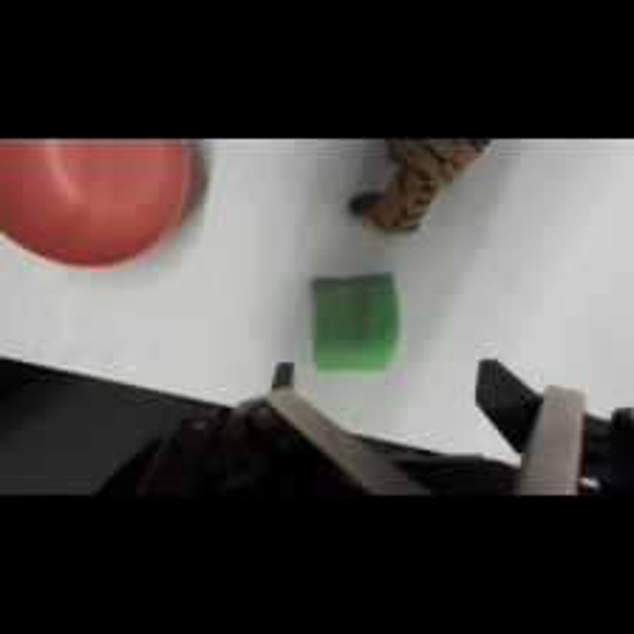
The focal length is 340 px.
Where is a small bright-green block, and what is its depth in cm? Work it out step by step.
Pixel: (355, 321)
Endpoints: (354, 278), (358, 369)
Apparent size = sqrt((358 - 354)^2 + (369 - 278)^2) = 91 px
True size ≈ 8.6 cm
Distance = focal length * true size / apparent size = 340 * 8.6 / 91 = 32.1 cm
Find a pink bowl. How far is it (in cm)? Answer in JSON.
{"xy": [66, 202], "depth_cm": 29.8}
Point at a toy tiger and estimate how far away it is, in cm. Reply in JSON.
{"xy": [425, 165], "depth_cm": 24.2}
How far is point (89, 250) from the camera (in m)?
0.285
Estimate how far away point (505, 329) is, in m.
0.359
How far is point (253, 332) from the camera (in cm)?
35.6
